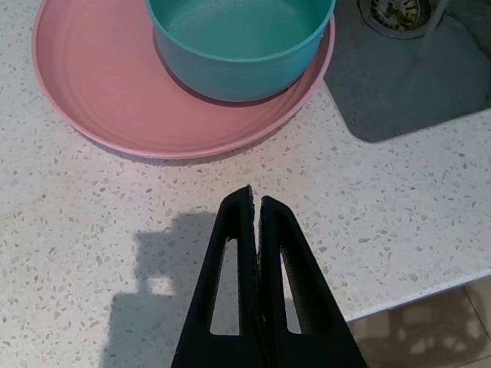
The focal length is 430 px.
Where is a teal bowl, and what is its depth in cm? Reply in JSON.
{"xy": [242, 35], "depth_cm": 30.0}
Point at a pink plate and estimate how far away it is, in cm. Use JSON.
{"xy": [101, 71], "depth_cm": 29.4}
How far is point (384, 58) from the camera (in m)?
0.292
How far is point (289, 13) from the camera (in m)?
0.287
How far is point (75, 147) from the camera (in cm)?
28.4
